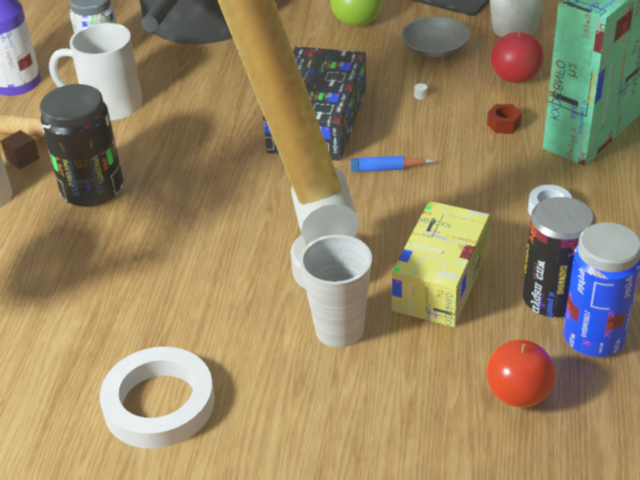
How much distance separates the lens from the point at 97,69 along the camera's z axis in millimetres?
1437

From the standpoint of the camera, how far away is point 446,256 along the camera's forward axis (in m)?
1.17

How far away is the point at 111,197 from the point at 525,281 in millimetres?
522

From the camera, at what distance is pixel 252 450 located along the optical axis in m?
1.06

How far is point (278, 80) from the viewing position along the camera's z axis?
3.410ft

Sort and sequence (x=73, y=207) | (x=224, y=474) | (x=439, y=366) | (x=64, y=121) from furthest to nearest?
(x=73, y=207) > (x=64, y=121) > (x=439, y=366) > (x=224, y=474)

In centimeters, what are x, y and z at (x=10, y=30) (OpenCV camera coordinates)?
(-42.1, -28.5, 148.5)

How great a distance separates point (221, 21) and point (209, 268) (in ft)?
1.62

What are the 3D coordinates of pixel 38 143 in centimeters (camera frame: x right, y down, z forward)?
(-37.7, -12.9, 146.0)

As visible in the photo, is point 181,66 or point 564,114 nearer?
point 564,114

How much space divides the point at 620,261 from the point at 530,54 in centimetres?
50.3

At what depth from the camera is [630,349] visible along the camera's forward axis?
1138mm

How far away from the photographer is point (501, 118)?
1.42 metres

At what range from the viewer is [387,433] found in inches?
42.22

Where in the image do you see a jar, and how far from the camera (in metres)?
(602, 289), 1.061 metres

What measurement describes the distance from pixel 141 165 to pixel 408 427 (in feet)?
1.78

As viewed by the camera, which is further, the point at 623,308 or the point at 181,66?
the point at 181,66

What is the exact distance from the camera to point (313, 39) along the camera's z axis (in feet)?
5.32
